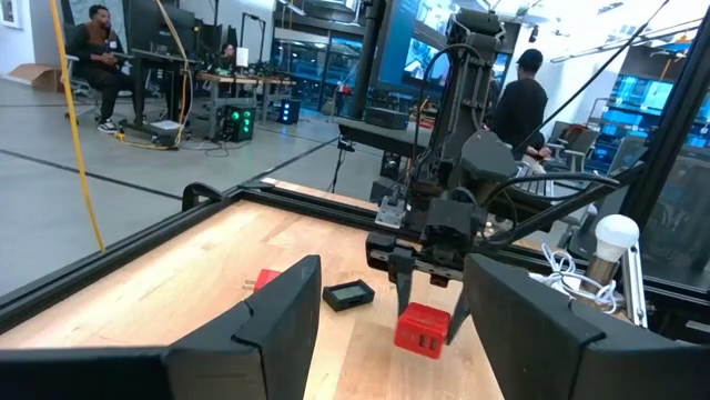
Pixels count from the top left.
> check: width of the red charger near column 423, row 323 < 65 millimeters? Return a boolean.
true
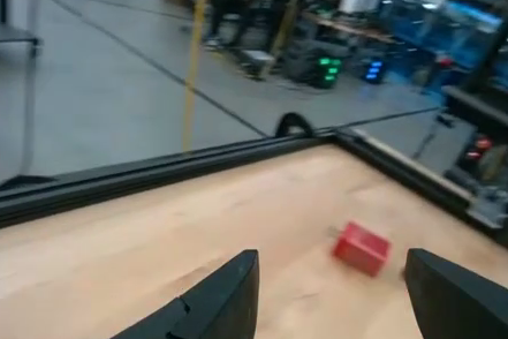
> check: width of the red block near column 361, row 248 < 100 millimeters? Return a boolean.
true
